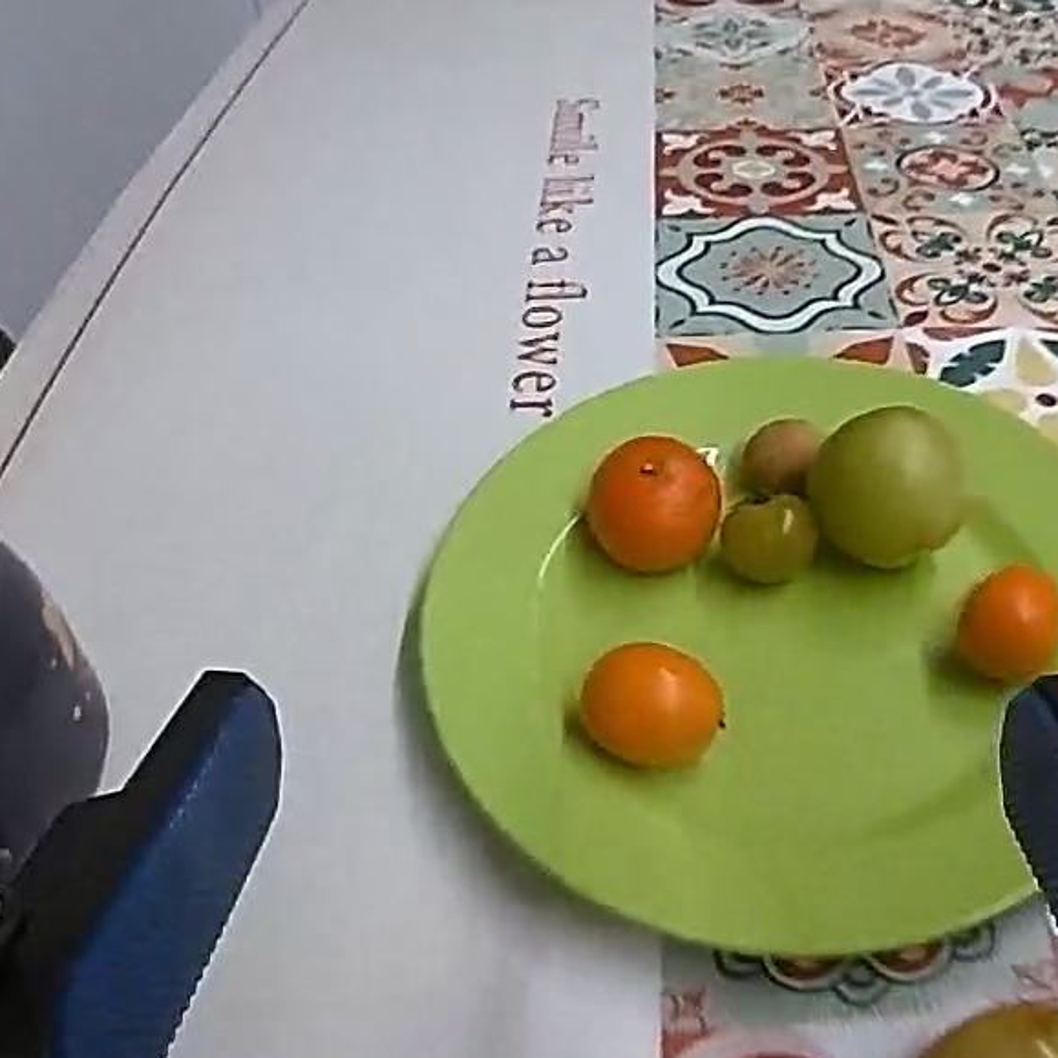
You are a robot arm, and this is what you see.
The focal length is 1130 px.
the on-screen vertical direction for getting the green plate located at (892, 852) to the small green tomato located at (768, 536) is up
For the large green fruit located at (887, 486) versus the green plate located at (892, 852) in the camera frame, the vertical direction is up.
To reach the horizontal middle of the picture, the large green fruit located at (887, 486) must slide left.
